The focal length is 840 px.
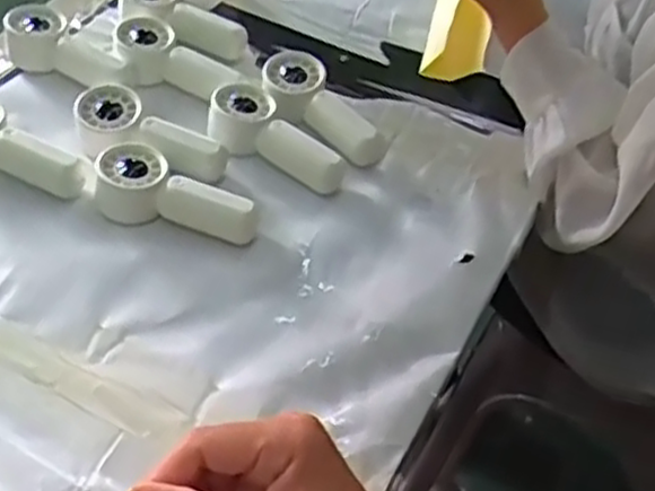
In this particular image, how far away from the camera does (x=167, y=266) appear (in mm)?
527

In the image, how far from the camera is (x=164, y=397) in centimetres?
46.8

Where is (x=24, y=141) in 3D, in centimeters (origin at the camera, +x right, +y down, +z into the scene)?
(-20.4, -7.0, 55.2)

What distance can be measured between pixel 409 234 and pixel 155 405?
20.7 centimetres

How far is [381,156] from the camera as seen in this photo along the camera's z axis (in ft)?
2.03

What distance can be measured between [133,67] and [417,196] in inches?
9.31

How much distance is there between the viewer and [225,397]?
46.9 cm

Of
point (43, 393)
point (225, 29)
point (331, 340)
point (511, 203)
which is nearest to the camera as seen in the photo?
point (43, 393)

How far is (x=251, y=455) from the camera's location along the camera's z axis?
0.37 meters

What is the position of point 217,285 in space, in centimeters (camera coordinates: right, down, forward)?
(-7.0, 2.5, 52.8)

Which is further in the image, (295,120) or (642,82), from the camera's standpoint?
(295,120)

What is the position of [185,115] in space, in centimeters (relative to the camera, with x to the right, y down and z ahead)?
(-11.1, -10.1, 64.6)

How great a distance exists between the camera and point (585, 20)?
2.253ft

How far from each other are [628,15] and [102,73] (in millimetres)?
383

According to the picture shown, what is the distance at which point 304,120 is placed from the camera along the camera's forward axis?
0.62m

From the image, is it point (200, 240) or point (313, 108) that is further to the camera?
point (313, 108)

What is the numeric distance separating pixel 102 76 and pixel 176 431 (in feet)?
0.98

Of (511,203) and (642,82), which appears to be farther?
(511,203)

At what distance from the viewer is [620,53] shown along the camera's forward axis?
59.8cm

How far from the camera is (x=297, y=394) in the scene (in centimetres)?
47.6

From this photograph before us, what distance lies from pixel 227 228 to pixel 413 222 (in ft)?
0.42

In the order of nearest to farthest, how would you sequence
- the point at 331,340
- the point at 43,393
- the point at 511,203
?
the point at 43,393 < the point at 331,340 < the point at 511,203

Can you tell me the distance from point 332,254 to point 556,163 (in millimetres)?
168
